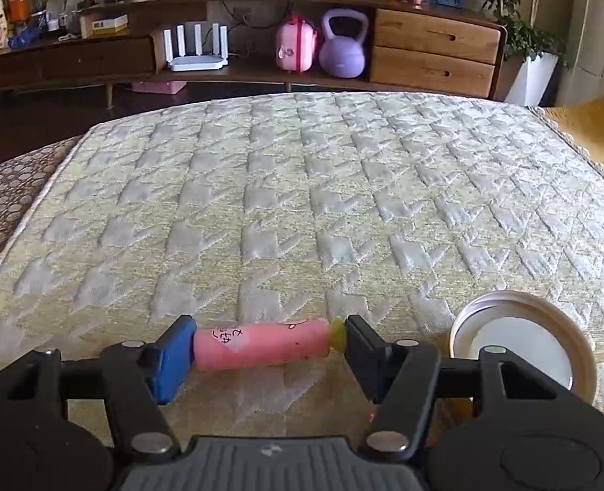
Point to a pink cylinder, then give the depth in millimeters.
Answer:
(260, 345), 135 millimeters

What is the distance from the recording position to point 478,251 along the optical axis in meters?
0.23

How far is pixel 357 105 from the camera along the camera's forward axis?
0.39m

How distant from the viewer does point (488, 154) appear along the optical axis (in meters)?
0.33

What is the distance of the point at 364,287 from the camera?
0.20m

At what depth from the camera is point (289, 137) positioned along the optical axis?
32.6 centimetres

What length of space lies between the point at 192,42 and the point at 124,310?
5.317ft

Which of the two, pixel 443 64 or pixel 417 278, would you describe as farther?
pixel 443 64

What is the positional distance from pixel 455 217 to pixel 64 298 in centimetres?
24.3

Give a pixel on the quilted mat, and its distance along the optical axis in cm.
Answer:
[328, 192], 26.8 cm

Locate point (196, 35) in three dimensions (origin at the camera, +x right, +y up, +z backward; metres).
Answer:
(-0.425, 0.872, -1.468)

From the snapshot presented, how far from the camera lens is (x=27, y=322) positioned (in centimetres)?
16.8

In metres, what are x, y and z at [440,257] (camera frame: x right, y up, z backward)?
(0.081, -0.008, -0.225)

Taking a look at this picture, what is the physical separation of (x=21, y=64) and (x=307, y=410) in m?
1.94

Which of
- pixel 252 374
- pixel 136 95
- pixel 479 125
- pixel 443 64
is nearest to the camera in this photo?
pixel 252 374

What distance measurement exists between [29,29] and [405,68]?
1.73 meters

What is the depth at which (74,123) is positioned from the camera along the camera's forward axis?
142.4 cm

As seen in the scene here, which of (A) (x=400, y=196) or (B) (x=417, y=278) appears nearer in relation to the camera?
(B) (x=417, y=278)

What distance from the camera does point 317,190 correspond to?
26.9 centimetres
